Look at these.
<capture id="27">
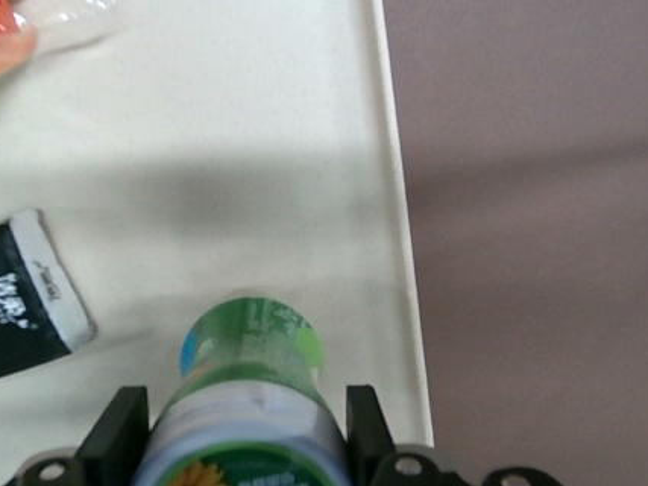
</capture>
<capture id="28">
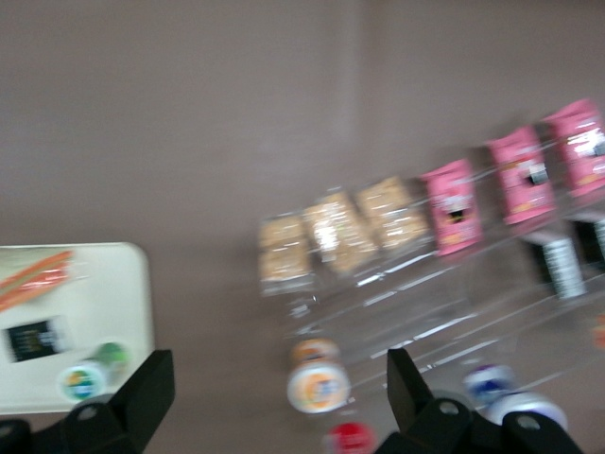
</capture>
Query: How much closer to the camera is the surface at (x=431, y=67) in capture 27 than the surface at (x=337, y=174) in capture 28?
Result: 0.339m.
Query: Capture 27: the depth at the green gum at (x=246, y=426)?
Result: 0.132m.
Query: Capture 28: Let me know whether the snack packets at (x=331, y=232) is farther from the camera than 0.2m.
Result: Yes.
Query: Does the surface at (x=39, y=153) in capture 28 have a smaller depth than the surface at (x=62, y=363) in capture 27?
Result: No.
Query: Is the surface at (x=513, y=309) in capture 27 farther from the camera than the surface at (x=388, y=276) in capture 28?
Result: No.
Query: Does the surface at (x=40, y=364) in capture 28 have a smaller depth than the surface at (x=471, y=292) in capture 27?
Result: No.
